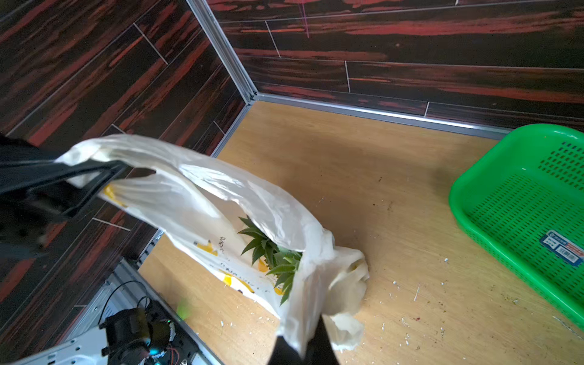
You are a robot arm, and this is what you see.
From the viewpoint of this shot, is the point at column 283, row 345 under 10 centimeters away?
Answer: yes
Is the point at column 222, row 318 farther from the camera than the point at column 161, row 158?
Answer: yes
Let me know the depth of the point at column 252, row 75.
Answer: 82.5 centimeters
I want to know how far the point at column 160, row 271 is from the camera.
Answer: 60.7 centimeters
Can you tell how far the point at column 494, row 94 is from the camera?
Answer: 45.8 centimeters
